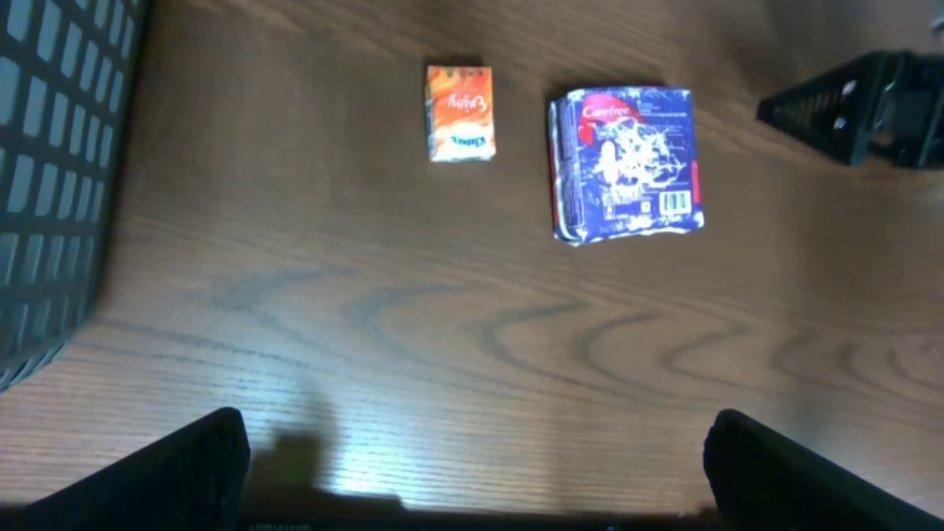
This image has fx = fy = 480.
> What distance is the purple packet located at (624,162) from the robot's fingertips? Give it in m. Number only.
0.350
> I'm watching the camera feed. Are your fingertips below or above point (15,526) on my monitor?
above
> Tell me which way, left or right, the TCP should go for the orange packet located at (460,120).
left
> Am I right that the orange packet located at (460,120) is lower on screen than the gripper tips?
no
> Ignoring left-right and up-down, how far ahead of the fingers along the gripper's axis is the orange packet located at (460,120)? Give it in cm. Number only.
33.2
